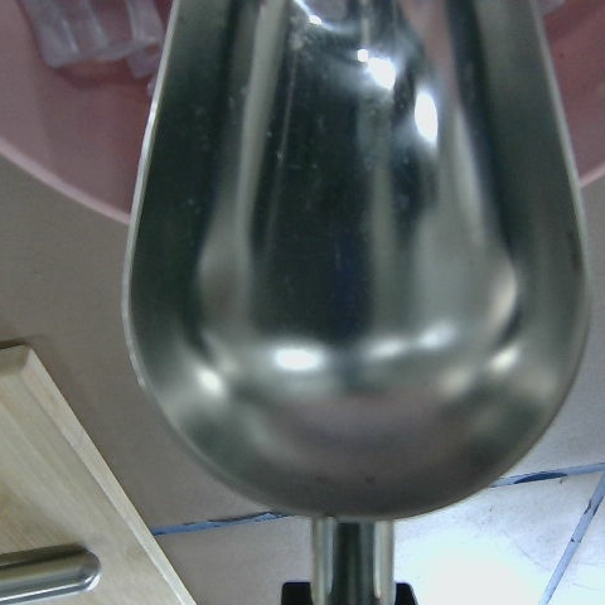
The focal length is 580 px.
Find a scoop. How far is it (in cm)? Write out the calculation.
Pixel: (356, 308)
Opposite edges: (125, 302), (585, 302)
Span in pixels = 585 - 125 = 460 px
Real span ~ 10.1 cm
Depth = focal length * real span / span in pixels = 580 * 10.1 / 460 = 12.7 cm
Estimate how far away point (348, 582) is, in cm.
11.7
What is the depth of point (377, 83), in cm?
13.5
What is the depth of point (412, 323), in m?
0.128
